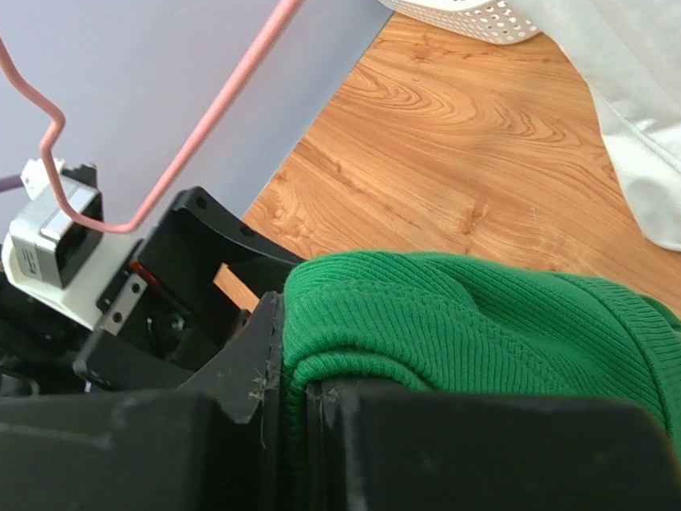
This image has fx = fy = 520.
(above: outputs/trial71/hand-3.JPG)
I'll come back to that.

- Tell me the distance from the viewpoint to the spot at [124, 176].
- The camera sees the spot at [124, 176] at a depth of 686 mm.
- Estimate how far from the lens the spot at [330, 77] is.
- In this image, the depth of the spot at [330, 77] is roughly 755 mm.
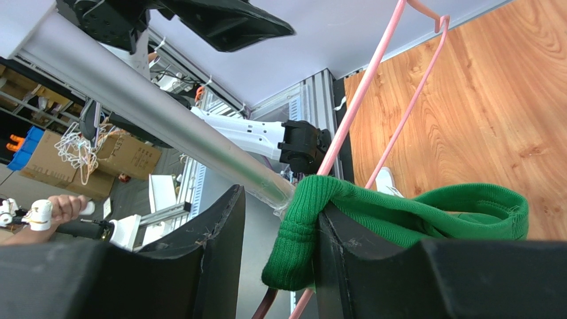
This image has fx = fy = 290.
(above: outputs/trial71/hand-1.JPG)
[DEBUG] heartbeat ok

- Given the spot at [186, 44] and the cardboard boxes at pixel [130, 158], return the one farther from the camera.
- Comparing how far the spot at [186, 44] and the cardboard boxes at pixel [130, 158] are from the camera, the farther is the cardboard boxes at pixel [130, 158].
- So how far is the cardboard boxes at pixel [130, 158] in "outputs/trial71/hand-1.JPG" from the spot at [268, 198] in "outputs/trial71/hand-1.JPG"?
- The estimated distance from the spot at [268, 198] in "outputs/trial71/hand-1.JPG" to the cardboard boxes at pixel [130, 158] in "outputs/trial71/hand-1.JPG" is 3112 mm.
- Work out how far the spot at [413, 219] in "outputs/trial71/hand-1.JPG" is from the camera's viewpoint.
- Relative to the camera, the spot at [413, 219] in "outputs/trial71/hand-1.JPG" sits at a depth of 160 mm.
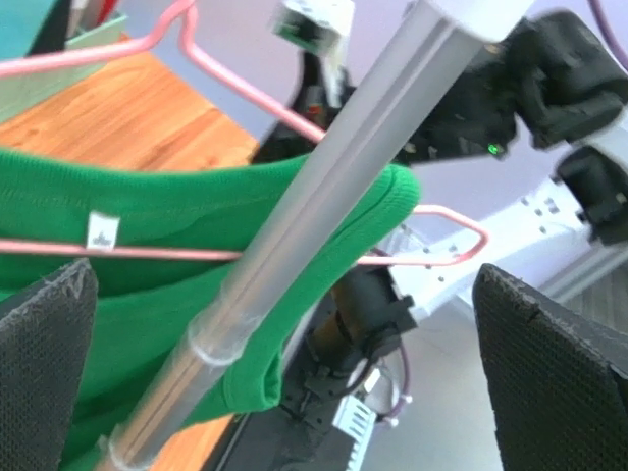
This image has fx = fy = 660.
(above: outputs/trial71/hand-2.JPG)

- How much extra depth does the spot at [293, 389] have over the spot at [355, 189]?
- The difference in camera distance, the spot at [293, 389] minus the spot at [355, 189], is 530 mm.
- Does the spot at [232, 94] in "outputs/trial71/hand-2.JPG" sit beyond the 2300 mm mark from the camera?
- no
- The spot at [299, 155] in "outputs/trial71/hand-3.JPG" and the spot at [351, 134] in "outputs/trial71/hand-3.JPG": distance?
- The estimated distance from the spot at [351, 134] in "outputs/trial71/hand-3.JPG" to the spot at [299, 155] in "outputs/trial71/hand-3.JPG" is 90 mm.
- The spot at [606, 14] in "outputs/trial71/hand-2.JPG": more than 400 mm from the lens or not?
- yes
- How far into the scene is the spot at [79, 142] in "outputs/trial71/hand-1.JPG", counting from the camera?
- The distance between the lens and the spot at [79, 142] in "outputs/trial71/hand-1.JPG" is 2989 mm.
